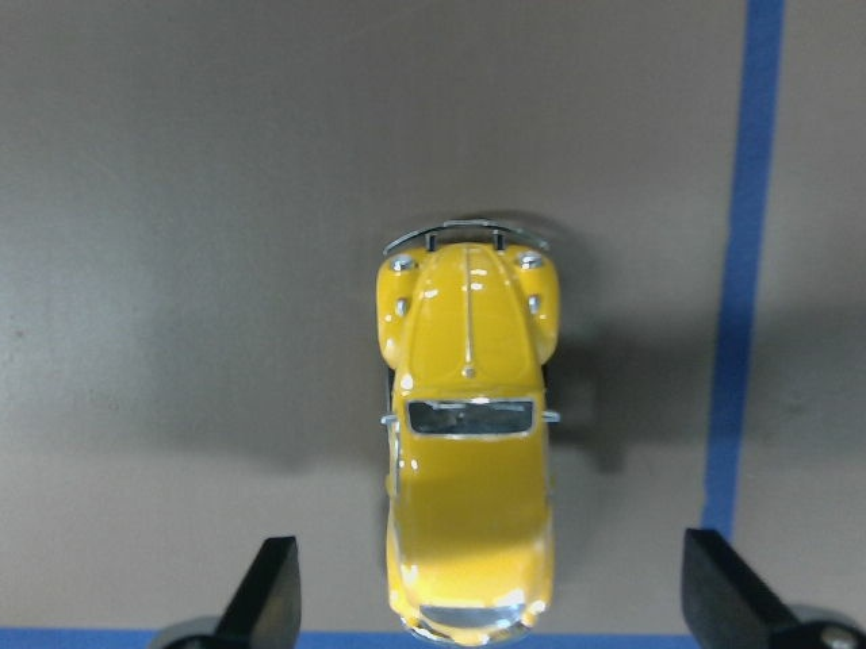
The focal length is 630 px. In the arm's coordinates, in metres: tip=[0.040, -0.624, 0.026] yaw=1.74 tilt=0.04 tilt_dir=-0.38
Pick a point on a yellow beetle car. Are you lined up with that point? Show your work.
Yellow beetle car: at (467, 290)
Spot straight below the gripper: (485, 551)
Gap right in the picture ≈ -0.004 m
Gap up in the picture ≈ 0.068 m
Picture right, in the arm's axes = (cos(yaw), sin(yaw)) = (cos(1.74), sin(1.74)) = (-0.168, 0.986)
Picture up, in the arm's axes = (-sin(yaw), cos(yaw)) = (-0.986, -0.168)
Move = gap right * picture right + gap up * picture up = -0.004 * (-0.168, 0.986) + 0.068 * (-0.986, -0.168) = (-0.066, -0.015) m
New position = tip + move = (0.040, -0.624) + (-0.066, -0.015) = (-0.026, -0.639) m
Distance to move = sqrt((-0.066)^2 + (-0.015)^2) = 0.068 m
Lined up (within 0.02 m)? 0.068 >= 0.02, so no
